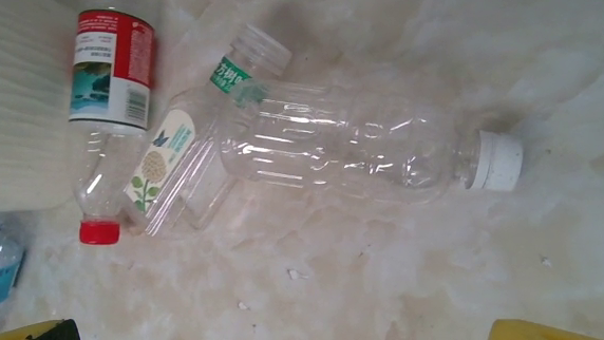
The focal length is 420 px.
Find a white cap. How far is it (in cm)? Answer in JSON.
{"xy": [499, 161], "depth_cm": 20.8}
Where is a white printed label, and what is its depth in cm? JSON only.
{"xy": [173, 137], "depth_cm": 28.2}
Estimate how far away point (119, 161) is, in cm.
37.0
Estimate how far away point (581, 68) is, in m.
0.218
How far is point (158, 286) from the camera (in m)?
0.359
